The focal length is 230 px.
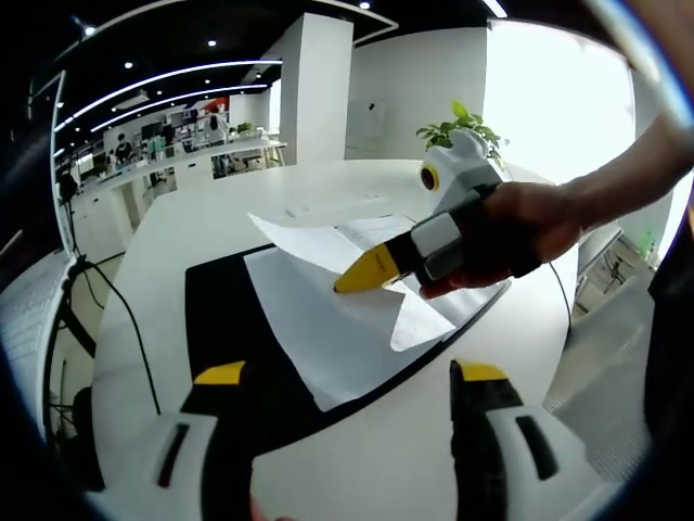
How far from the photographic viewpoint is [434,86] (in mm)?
2091

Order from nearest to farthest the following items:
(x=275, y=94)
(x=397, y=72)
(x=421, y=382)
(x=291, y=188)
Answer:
(x=421, y=382) < (x=291, y=188) < (x=397, y=72) < (x=275, y=94)

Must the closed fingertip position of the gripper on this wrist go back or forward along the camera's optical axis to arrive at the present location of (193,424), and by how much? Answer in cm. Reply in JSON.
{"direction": "back", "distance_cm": 7.1}

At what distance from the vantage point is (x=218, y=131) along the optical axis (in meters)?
3.334

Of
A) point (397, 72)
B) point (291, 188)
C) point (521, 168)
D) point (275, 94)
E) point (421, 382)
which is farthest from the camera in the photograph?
point (275, 94)

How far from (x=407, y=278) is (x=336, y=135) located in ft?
9.882

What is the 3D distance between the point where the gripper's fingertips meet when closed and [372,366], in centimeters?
11.5

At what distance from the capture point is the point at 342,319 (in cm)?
26.9

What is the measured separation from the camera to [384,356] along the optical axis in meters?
0.227

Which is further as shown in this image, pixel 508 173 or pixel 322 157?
pixel 322 157

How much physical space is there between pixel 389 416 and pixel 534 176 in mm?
2561

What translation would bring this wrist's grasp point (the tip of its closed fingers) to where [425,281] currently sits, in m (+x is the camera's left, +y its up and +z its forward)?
(-0.060, 0.041, 0.067)

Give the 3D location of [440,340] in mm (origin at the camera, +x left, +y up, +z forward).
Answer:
(-106, -92, 239)

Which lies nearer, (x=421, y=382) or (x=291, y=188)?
(x=421, y=382)

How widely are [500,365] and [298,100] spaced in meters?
2.964

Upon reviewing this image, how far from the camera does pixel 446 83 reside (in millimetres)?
1958

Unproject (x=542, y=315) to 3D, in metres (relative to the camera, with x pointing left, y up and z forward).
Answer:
(-0.327, -0.093, 0.276)

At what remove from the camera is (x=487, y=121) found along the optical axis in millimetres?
1831

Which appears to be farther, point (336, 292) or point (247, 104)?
point (247, 104)

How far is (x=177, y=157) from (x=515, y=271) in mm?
3069

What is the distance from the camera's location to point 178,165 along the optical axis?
158.7 cm

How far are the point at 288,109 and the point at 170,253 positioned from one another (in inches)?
111.51

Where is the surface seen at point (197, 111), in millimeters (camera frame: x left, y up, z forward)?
(3094, 3043, 3126)

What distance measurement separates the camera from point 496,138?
0.701 metres

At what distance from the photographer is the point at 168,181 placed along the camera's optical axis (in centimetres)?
351.8

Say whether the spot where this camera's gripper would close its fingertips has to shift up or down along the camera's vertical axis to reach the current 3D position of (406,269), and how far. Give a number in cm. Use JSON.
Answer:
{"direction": "up", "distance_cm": 5.2}

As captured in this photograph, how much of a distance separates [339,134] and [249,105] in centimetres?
474.7
